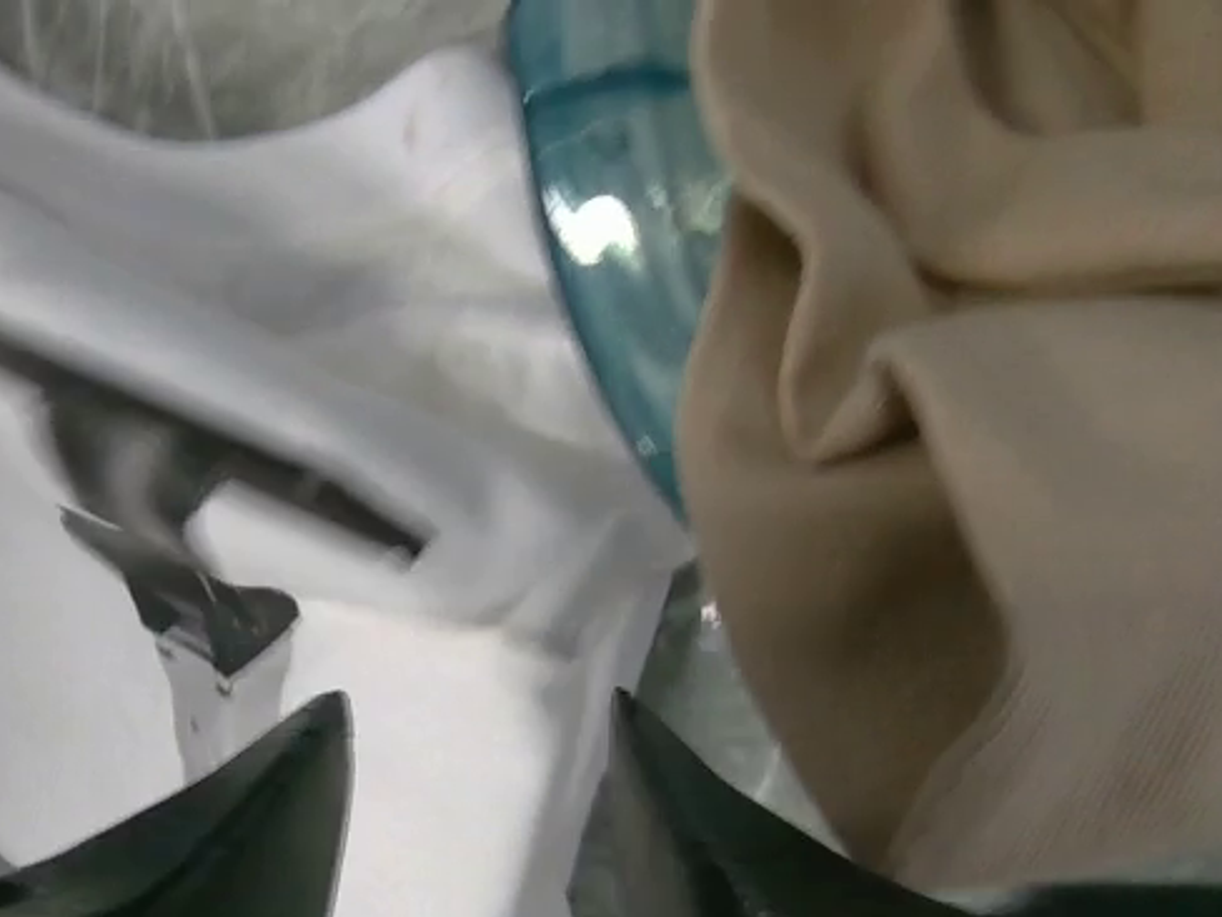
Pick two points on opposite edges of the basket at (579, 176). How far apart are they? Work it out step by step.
Actual size ≈ 2.0 cm
Opposite edges: (549, 267), (721, 234)
Size in pixels = sqrt((721 - 549)^2 + (267 - 234)^2) = 175 px
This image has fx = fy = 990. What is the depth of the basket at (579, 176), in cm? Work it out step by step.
Distance from the camera = focal length * actual size / size in pixels = 990 * 2.0 / 175 = 11.3 cm
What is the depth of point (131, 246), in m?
0.244
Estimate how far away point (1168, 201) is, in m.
0.103
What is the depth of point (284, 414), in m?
0.189
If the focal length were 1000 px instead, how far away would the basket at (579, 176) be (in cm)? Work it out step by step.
Distance from the camera = focal length * actual size / size in pixels = 1000 * 2.0 / 175 = 11.4 cm
